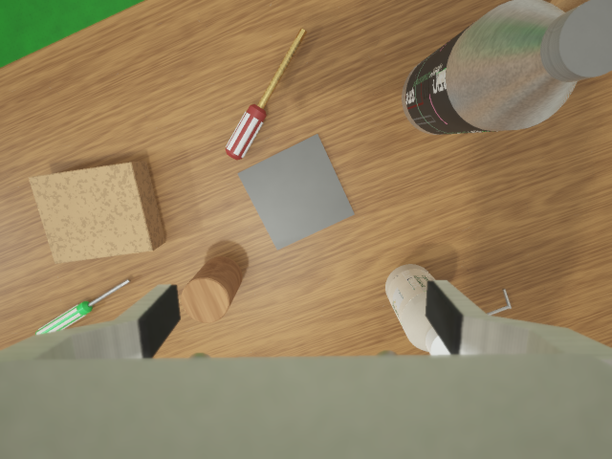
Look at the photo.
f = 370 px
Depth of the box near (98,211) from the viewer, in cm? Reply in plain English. It's 33.6 cm away.
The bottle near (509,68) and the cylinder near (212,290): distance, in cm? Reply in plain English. Straight line: 26.2 cm.
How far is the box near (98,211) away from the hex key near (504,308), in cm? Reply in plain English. Roughly 40.8 cm in a straight line.
